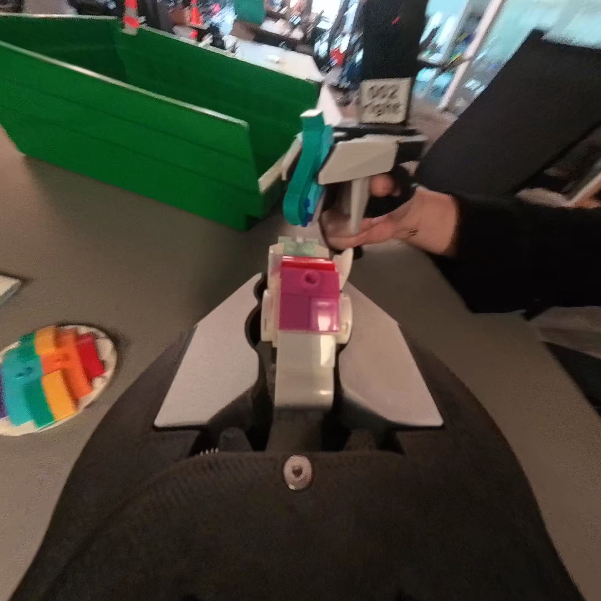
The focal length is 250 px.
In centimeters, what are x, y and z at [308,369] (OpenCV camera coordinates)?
(0.2, 1.9, 6.8)

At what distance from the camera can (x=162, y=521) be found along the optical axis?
44 mm

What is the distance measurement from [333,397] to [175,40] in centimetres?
46.9

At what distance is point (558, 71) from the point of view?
1.831 ft

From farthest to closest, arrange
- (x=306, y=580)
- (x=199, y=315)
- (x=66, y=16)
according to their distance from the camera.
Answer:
1. (x=66, y=16)
2. (x=199, y=315)
3. (x=306, y=580)

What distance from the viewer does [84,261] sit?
7.99 inches

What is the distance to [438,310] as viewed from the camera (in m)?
0.249

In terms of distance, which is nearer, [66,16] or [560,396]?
[560,396]

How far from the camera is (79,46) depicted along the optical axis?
0.969 feet

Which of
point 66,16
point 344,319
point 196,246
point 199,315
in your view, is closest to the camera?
point 344,319

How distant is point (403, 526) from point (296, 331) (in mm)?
43

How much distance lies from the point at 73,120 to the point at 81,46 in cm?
17.3

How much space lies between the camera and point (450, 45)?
4452mm

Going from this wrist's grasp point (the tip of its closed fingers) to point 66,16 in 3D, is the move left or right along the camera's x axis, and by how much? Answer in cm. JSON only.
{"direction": "left", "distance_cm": 26.1}

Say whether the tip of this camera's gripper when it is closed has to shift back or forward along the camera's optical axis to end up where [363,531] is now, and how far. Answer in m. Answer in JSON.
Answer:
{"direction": "back", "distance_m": 0.109}

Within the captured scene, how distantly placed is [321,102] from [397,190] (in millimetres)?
1216

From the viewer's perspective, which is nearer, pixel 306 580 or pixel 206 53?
pixel 306 580

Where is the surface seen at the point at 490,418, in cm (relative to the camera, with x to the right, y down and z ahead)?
(4.8, 3.0, 6.4)

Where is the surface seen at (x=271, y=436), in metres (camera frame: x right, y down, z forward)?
(-0.017, 0.080, 0.148)

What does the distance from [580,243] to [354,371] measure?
293 millimetres

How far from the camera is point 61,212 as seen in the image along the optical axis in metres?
0.233

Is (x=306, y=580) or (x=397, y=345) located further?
(x=397, y=345)

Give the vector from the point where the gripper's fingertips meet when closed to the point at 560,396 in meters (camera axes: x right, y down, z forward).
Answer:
(0.217, 0.095, 0.059)

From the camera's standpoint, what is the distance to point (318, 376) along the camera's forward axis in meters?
0.068

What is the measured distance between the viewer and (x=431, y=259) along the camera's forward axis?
0.989ft

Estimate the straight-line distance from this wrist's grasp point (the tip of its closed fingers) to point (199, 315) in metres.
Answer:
0.091

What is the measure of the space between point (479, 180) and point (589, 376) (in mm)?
498
